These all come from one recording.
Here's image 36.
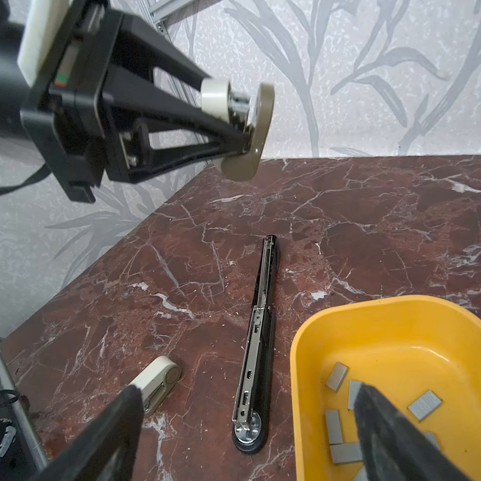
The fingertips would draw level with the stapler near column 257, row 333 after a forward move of 7.5 inches.
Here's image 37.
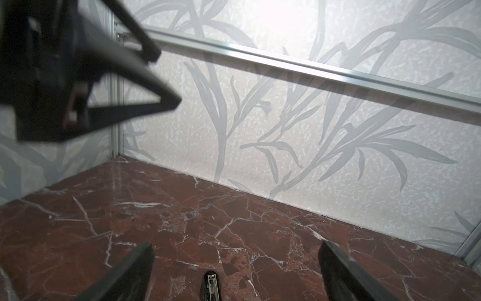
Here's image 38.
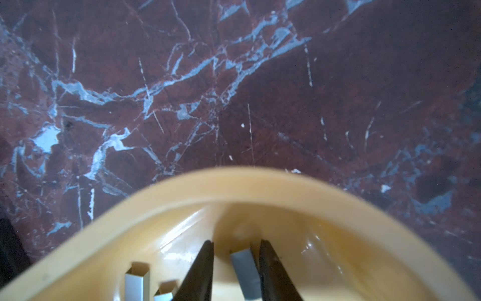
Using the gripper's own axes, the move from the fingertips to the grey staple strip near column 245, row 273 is 0.3 inches right, 0.6 inches down and 0.2 inches back.
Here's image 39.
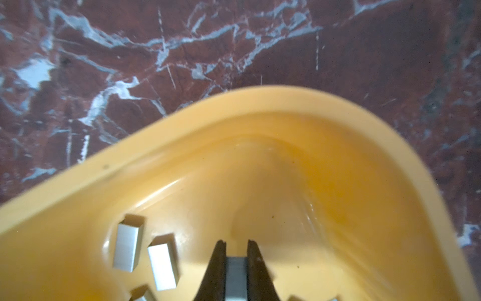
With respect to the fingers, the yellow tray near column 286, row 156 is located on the right.
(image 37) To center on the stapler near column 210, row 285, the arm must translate left.
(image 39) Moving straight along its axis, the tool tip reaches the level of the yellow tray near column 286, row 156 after 1.1 inches.
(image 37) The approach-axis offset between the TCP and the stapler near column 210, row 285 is 3.3 inches.
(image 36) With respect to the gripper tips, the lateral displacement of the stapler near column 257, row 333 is 0.7 inches right.
